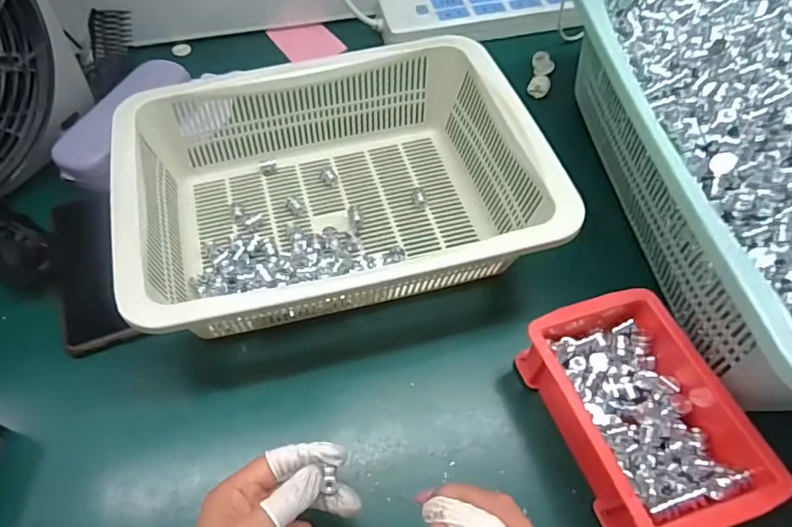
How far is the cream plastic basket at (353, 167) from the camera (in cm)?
44.1
